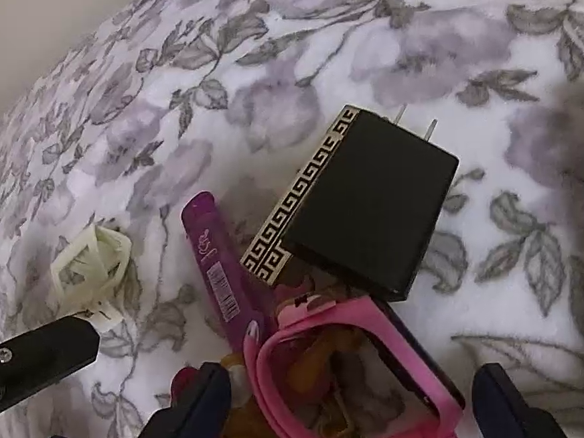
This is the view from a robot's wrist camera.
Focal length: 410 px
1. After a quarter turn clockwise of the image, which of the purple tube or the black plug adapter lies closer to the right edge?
the black plug adapter
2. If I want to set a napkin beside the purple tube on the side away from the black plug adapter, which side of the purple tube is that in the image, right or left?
left
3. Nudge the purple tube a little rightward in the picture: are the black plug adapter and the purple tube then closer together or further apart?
closer together
